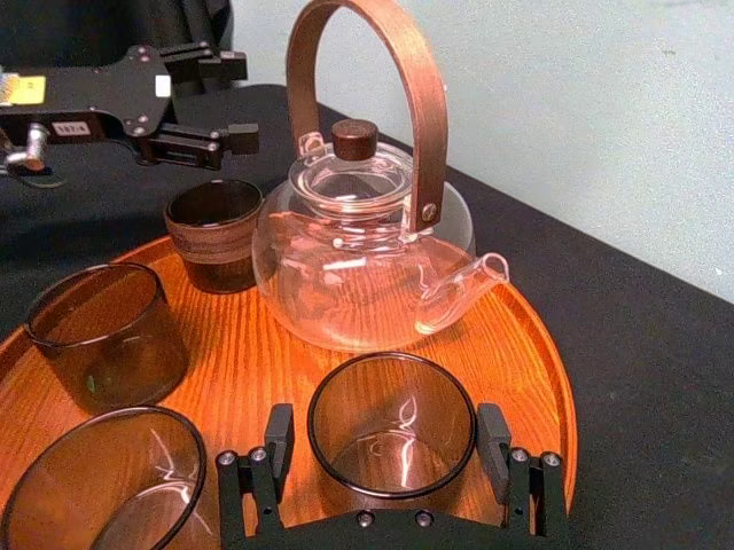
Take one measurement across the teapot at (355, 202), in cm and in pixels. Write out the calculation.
True size ≈ 18.7 cm
Edges: (294, 27), (406, 344)
Size in the image = √((406 - 294)² + (344 - 27)²) = 336 px
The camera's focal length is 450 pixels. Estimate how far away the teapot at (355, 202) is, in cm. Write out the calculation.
Distance = focal length · true size / size in the image = 450 · 18.7 / 336 = 25.0 cm
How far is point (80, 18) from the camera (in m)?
0.80
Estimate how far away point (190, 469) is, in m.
0.21
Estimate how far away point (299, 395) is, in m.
0.26
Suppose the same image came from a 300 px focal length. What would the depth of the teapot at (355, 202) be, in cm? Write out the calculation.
Distance = focal length · true size / size in the image = 300 · 18.7 / 336 = 16.7 cm
